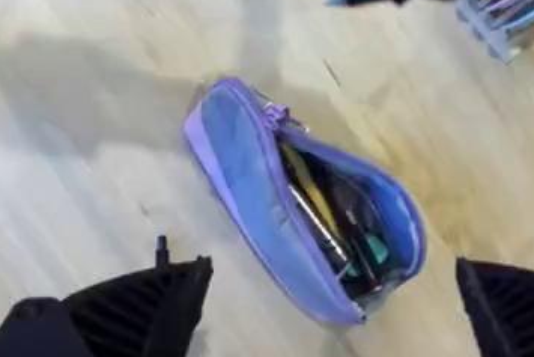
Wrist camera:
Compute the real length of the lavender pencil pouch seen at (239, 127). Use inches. about 8.4 inches
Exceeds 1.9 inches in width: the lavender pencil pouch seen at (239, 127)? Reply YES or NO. YES
